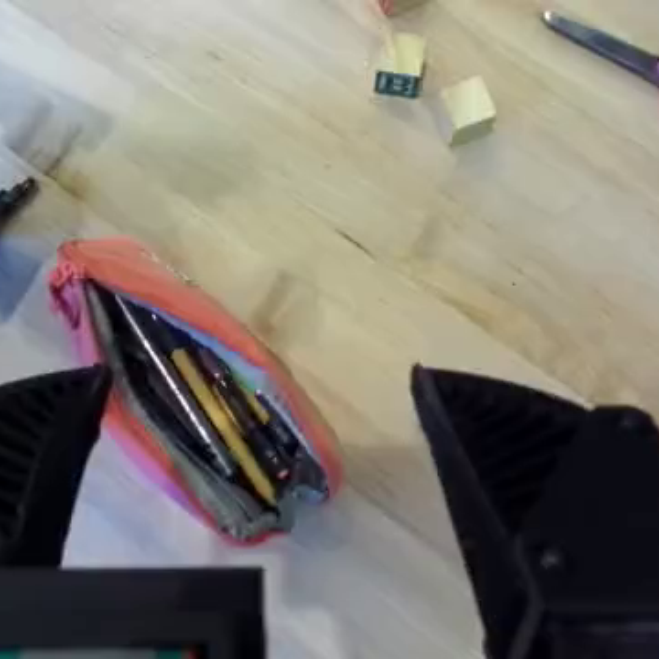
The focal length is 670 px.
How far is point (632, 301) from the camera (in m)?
0.437
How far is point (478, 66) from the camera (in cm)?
47.6
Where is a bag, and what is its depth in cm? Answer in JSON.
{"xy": [216, 423], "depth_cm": 40.6}
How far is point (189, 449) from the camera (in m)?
0.392
